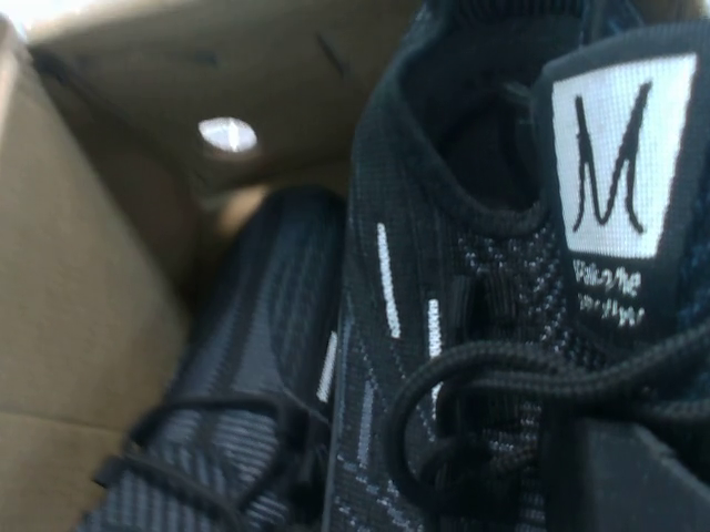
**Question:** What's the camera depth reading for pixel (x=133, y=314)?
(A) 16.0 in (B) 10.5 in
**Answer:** B

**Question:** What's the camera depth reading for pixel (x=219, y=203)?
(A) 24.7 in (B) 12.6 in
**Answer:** B

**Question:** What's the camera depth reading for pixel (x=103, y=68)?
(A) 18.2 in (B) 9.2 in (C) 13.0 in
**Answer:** B

